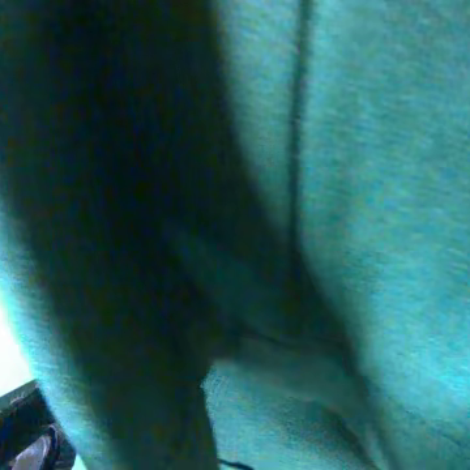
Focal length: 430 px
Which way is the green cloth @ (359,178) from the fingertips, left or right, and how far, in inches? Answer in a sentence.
With respect to the gripper tips, the lateral displacement of the green cloth @ (359,178) is 0.6 inches to the right.
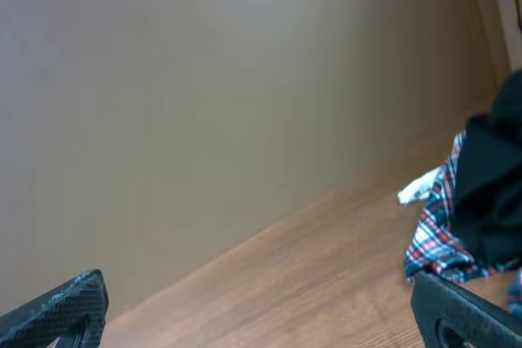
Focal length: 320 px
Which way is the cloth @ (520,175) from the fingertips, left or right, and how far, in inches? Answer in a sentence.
With respect to the gripper tips, the lateral displacement of the cloth @ (520,175) is 9.5 inches to the right.
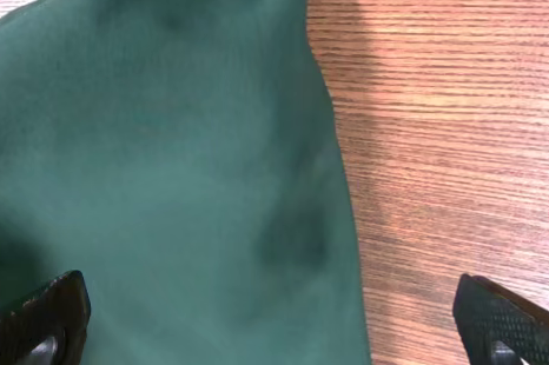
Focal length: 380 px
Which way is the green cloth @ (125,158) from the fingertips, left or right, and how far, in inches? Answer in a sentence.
With respect to the gripper tips, the lateral displacement of the green cloth @ (125,158) is 3.3 inches to the left.
